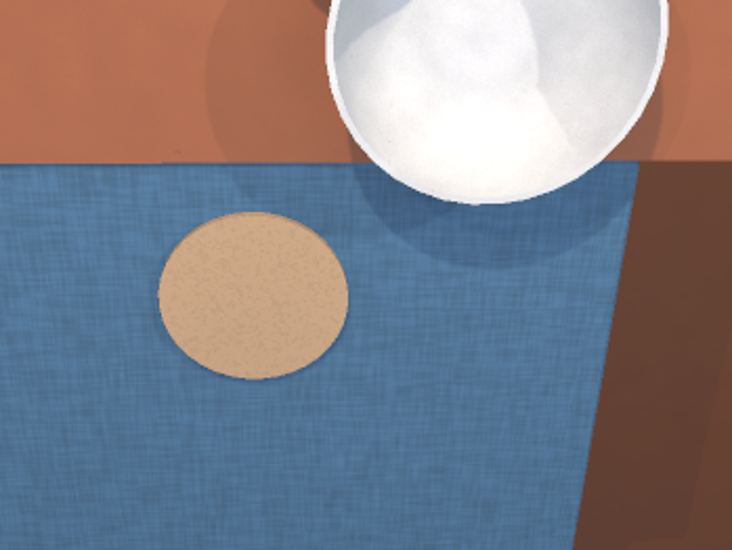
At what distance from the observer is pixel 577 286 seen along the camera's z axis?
0.478 metres

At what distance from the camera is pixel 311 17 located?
40.2cm

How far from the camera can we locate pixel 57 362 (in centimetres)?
47.9

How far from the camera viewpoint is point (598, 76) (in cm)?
40.8

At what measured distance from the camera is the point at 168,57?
40.6 cm

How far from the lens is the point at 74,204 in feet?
1.439

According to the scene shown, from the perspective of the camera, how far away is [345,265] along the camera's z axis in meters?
0.463
